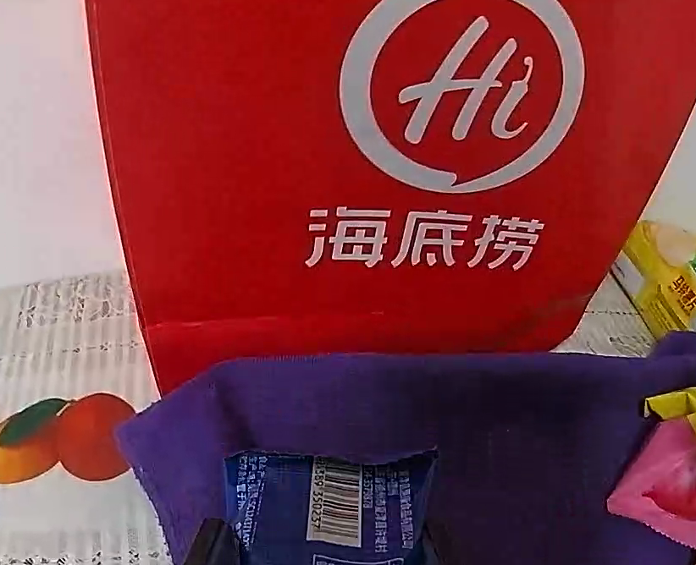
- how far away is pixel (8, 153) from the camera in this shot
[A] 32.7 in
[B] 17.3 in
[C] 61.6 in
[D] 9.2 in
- [D] 9.2 in
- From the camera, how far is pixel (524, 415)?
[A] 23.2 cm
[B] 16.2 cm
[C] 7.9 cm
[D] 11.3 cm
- [A] 23.2 cm
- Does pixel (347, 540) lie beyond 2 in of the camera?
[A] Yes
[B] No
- [A] Yes
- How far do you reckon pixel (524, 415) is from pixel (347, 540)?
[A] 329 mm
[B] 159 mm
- [B] 159 mm
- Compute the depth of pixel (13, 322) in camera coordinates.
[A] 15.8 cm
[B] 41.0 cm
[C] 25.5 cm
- [C] 25.5 cm
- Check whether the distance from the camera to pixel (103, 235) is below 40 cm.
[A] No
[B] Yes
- [B] Yes
